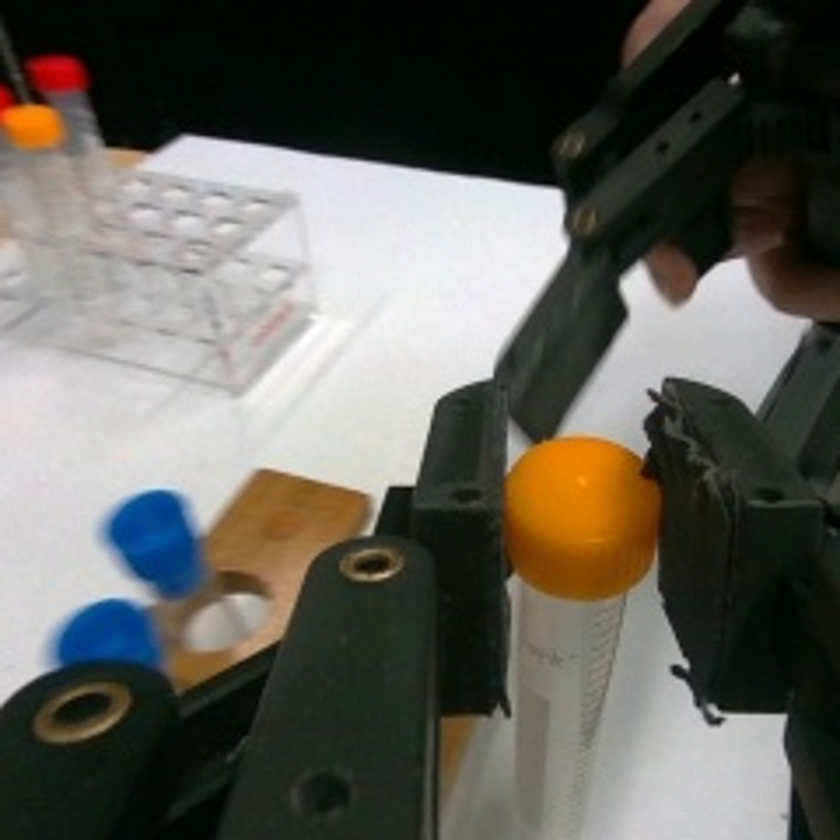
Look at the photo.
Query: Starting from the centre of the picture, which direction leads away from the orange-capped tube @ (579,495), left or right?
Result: Left
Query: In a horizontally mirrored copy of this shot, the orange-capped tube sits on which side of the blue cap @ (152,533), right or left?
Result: Left
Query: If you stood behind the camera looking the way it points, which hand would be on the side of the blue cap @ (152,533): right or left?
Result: Left
